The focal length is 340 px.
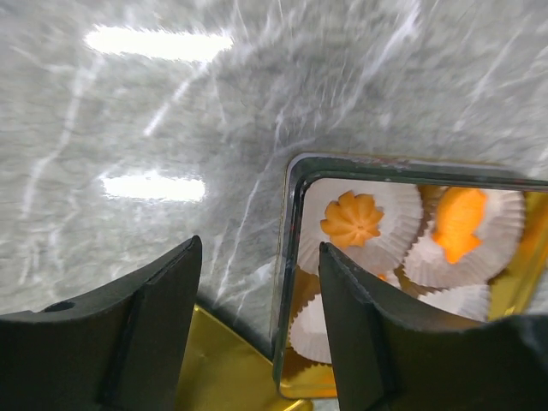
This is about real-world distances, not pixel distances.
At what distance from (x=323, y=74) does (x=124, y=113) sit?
0.13m

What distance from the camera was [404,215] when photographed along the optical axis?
240 millimetres

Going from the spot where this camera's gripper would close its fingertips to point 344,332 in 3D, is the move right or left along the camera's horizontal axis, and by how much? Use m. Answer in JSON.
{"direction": "right", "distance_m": 0.027}

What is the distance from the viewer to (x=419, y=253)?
0.24 meters

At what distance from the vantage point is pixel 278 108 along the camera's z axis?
0.21 m

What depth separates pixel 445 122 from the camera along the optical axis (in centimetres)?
22.8

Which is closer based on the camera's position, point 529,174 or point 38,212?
point 38,212

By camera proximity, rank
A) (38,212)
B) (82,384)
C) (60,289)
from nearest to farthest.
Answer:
(82,384) < (38,212) < (60,289)

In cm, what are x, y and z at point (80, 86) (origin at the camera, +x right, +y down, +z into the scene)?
(-11.5, -7.2, 19.8)

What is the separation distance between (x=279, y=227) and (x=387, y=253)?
81 mm

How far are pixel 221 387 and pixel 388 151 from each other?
250 mm

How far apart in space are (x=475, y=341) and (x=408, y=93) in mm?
209

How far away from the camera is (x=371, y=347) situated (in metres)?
0.07

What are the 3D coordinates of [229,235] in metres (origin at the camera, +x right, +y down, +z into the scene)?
(-0.031, 0.020, 0.245)

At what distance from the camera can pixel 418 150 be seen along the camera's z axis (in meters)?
0.23

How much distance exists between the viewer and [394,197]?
0.780ft

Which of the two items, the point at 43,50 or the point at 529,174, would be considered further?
the point at 529,174

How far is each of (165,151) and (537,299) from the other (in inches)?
13.41

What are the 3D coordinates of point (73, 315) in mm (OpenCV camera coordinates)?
(-40, 21, 66)

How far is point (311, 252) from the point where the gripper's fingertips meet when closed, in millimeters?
101

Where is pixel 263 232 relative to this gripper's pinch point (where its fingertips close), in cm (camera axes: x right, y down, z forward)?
(-0.1, 0.1, 9.8)

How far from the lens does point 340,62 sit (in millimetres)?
207

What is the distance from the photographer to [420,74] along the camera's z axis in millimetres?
214

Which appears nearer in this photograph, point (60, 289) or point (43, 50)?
point (43, 50)

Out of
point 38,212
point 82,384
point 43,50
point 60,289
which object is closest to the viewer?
point 82,384

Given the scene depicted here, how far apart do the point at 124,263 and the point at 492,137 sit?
0.28 meters

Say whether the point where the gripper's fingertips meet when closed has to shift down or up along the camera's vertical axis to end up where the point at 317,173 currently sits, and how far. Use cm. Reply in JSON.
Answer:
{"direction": "up", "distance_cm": 3.6}
